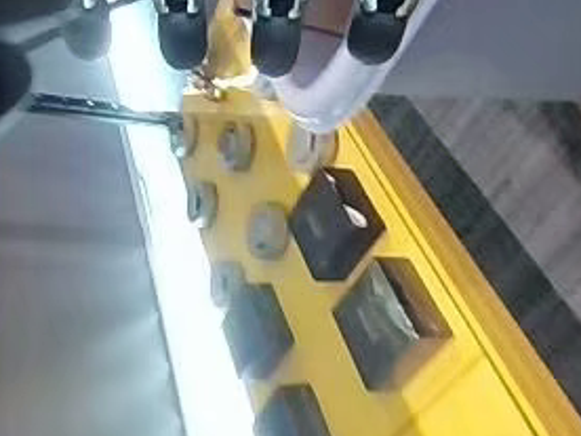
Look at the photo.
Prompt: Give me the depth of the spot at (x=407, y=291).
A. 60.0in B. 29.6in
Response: B.

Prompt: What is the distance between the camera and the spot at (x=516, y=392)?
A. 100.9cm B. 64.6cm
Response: B.

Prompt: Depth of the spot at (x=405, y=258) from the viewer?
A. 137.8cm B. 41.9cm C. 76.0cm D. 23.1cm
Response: C.

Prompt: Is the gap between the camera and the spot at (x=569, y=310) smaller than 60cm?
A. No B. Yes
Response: A.

